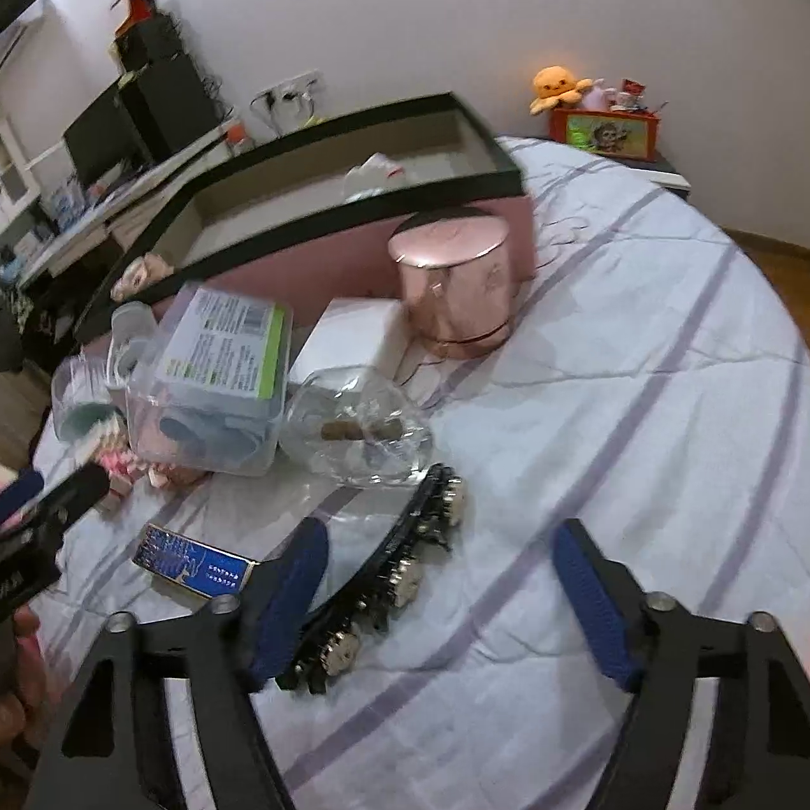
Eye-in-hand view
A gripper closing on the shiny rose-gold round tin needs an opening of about 5 centimeters.
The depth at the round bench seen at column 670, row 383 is 14 centimeters.
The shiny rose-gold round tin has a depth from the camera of 14 centimeters.
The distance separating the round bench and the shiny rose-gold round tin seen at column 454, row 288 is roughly 9 centimeters.
